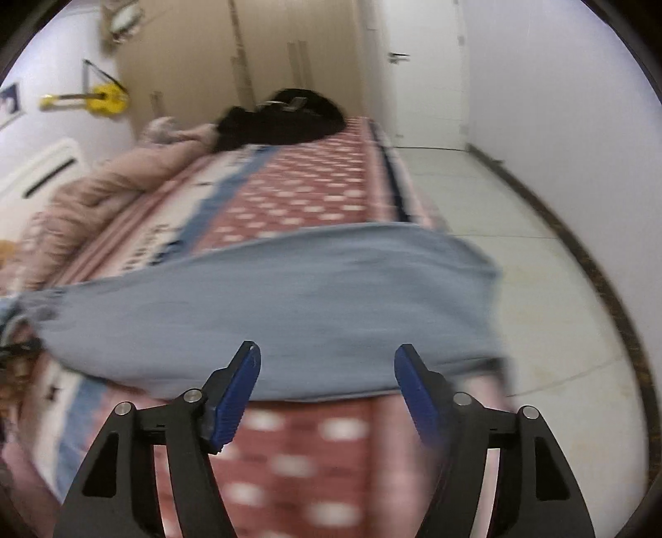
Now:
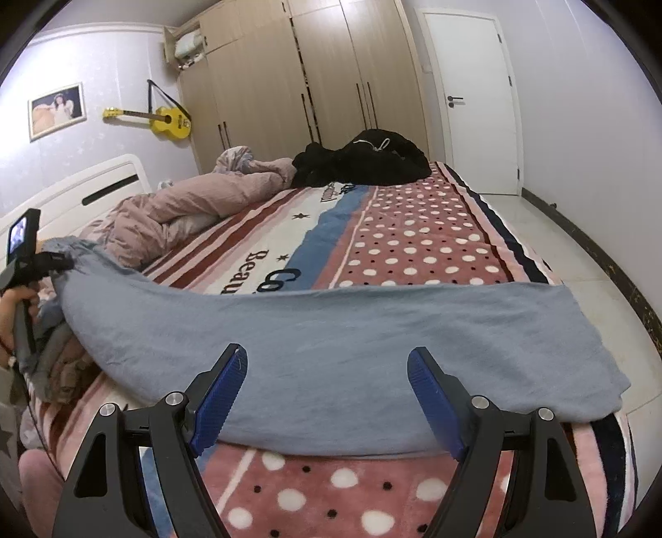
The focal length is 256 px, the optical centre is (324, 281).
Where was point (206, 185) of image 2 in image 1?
[127, 162]
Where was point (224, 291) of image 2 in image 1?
[126, 268]
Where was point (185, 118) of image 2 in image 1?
[121, 92]
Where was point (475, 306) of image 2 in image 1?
[303, 270]
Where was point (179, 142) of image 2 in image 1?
[115, 117]
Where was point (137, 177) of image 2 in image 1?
[75, 160]
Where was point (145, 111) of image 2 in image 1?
[81, 92]
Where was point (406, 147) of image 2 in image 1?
[323, 105]
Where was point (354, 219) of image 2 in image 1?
[247, 183]
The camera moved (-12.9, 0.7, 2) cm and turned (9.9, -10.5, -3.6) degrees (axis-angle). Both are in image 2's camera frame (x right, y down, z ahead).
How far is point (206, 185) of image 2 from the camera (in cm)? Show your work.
In image 1: (127, 162)
Lens distortion: too large to triangulate
Depth ~ 86.1 cm
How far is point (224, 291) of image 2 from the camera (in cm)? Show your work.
In image 1: (126, 268)
Lens distortion: too large to triangulate
Depth ~ 42.0 cm
